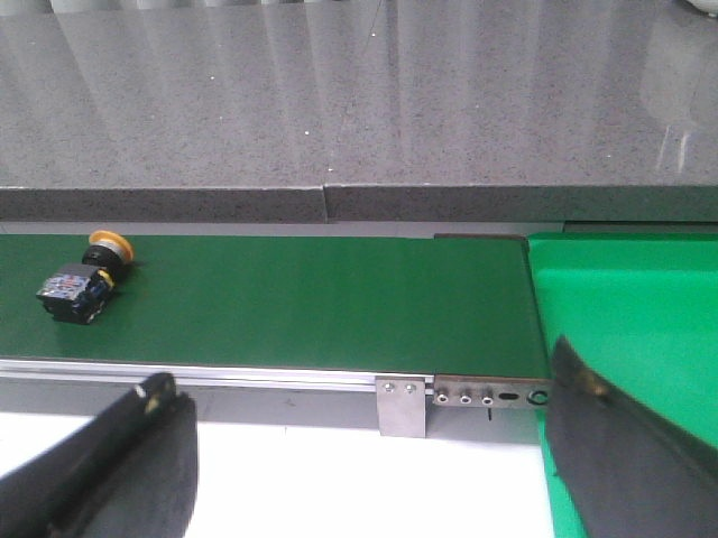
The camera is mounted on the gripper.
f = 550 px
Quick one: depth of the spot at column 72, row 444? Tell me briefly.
3.3 in, roughly.
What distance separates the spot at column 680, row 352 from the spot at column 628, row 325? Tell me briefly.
Somewhere around 1.7 in.
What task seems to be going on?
Possibly picking up a small object
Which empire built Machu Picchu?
The Inca Empire
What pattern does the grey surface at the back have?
It has a fine speckled pattern, like granite.
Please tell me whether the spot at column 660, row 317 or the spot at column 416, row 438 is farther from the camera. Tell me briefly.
the spot at column 660, row 317
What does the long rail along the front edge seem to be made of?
It seems to be made of shiny metal.
